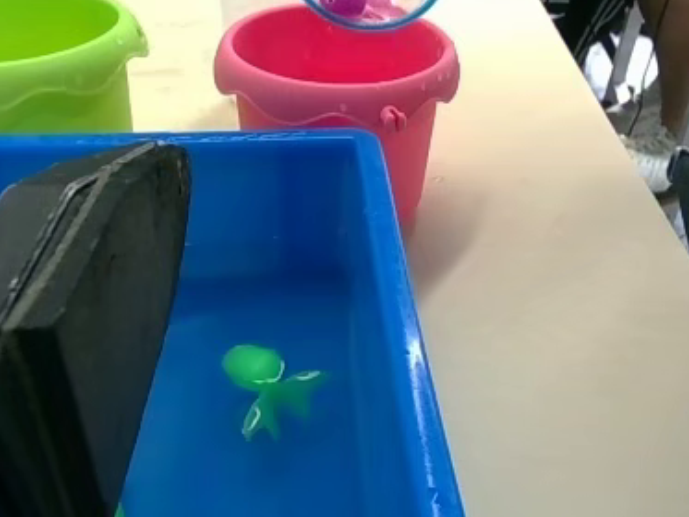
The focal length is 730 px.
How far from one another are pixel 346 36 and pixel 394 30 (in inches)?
1.18

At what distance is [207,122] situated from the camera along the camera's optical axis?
1.409ft

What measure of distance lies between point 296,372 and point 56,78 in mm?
166

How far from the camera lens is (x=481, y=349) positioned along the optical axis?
293 millimetres

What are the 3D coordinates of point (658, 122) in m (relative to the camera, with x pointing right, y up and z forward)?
(0.641, 0.277, 1.431)

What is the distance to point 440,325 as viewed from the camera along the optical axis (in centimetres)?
30.6

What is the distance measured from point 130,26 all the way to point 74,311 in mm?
309

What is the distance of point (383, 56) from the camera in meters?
0.351

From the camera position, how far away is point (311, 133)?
0.283 metres

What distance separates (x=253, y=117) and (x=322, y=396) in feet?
0.420

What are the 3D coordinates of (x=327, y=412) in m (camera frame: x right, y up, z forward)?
(-0.006, -0.051, 0.248)

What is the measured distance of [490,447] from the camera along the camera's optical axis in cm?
25.2

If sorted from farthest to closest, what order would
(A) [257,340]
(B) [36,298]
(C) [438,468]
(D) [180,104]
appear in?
(D) [180,104]
(A) [257,340]
(C) [438,468]
(B) [36,298]

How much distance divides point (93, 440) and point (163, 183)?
0.032 m

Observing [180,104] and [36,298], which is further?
[180,104]

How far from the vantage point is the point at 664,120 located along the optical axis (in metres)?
1.399

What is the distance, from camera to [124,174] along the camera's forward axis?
0.251 ft

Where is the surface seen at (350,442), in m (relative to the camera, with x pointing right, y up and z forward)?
(0.002, -0.059, 0.239)

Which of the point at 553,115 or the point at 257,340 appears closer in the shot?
the point at 257,340

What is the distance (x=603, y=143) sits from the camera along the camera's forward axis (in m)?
0.433

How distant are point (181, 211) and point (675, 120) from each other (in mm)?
1462

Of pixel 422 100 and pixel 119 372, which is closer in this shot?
pixel 119 372

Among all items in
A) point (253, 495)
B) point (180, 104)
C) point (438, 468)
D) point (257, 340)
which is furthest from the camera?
point (180, 104)
